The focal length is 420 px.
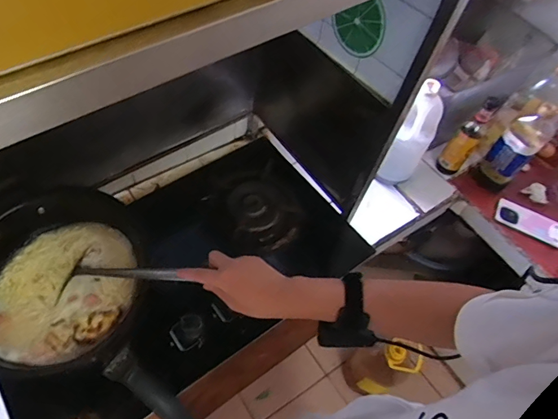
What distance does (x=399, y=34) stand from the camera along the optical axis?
0.621 metres

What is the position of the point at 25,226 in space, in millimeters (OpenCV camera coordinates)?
(-448, 31, 721)

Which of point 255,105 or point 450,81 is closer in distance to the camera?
point 255,105

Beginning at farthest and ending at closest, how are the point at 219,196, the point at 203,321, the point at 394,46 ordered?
the point at 219,196 > the point at 203,321 > the point at 394,46

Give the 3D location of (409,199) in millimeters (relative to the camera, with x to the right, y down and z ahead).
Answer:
(324, -25, 1087)

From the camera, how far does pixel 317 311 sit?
515 mm

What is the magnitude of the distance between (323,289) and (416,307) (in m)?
0.107

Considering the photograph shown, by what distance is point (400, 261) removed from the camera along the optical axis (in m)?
1.490

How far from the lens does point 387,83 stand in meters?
0.682

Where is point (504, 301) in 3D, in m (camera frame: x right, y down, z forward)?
(0.186, 0.077, 0.366)

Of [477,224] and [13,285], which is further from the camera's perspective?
[477,224]

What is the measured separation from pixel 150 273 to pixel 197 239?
30.6 cm

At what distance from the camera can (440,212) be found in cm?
110.2

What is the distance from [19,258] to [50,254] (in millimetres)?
52

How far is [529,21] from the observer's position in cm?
113.6

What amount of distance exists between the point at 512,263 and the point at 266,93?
71.2 centimetres

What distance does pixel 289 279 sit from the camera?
535 millimetres

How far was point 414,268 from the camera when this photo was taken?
1489 millimetres

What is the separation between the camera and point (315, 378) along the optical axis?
54.31 inches

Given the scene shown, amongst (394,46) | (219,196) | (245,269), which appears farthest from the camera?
(219,196)

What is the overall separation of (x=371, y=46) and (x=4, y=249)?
69.7 cm

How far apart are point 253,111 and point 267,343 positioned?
551 mm

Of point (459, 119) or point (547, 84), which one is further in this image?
point (459, 119)
